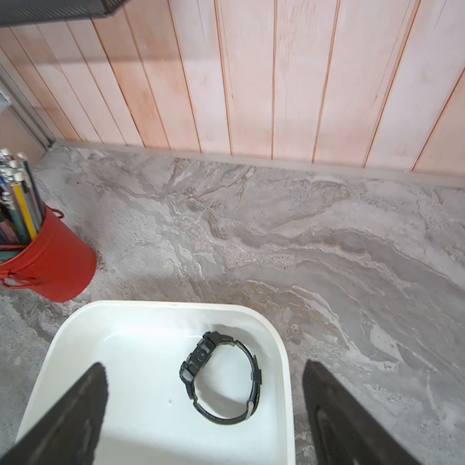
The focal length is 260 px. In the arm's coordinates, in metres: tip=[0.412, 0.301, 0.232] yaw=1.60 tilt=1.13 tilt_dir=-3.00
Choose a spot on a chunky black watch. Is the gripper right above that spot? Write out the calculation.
Chunky black watch: pixel (211, 340)
Where the gripper would land: (257, 420)
Error right in the image ≈ -0.037 m
Error up in the image ≈ 0.061 m
Image right, in the arm's axes = (cos(yaw), sin(yaw)) = (cos(1.60), sin(1.60)) = (-0.029, 1.000)
Image up, in the arm's axes = (-sin(yaw), cos(yaw)) = (-1.000, -0.029)
Move = error right × image right + error up × image up = -0.037 × (-0.029, 1.000) + 0.061 × (-1.000, -0.029) = (-0.060, -0.039) m
New position = tip + move = (0.412, 0.301) + (-0.060, -0.039) = (0.352, 0.262) m
Length of the move = √((-0.060)² + (-0.039)²) = 0.072 m
Lined up (within 0.02 m)? 0.072 ≥ 0.02, so no
